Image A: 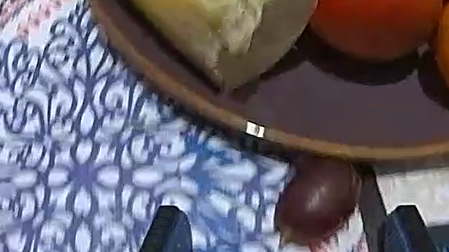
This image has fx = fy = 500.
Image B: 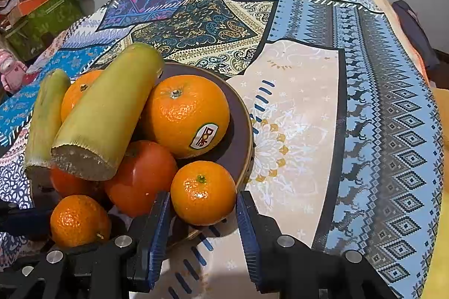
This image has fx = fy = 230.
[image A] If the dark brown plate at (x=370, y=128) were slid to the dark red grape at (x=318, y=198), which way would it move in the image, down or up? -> Down.
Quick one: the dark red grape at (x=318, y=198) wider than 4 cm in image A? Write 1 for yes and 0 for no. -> 0
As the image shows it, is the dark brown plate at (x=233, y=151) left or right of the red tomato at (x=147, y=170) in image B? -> Right.
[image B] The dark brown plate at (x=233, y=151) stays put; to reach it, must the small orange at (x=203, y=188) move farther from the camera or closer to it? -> Farther.
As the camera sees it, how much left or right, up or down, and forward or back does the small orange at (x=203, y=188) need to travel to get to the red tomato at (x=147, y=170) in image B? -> 3.0 cm to the left, 0.7 cm up, 1.5 cm forward.
